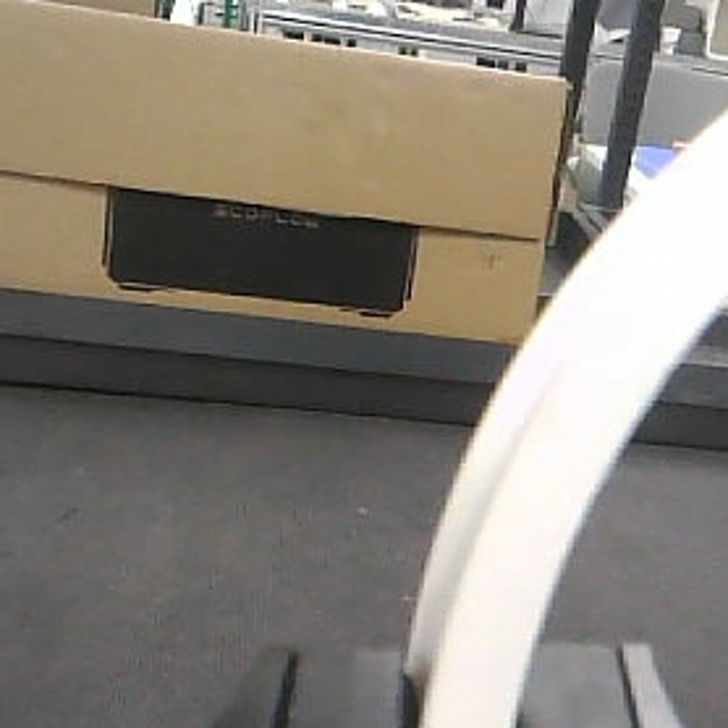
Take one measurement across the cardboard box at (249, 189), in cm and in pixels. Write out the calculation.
Physical span: about 21.3 cm
Opposite edges: (235, 310), (269, 37)
Span in pixels = sqrt((269 - 235)^2 + (310 - 37)^2) = 275 px
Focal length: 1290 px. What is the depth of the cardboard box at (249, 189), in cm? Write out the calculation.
Distance = focal length * physical span / span in pixels = 1290 * 21.3 / 275 = 99.9 cm
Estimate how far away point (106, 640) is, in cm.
72.1
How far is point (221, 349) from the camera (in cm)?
101.3
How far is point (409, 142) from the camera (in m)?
1.007
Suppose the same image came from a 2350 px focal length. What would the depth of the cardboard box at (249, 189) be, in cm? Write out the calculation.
Distance = focal length * physical span / span in pixels = 2350 * 21.3 / 275 = 182.0 cm
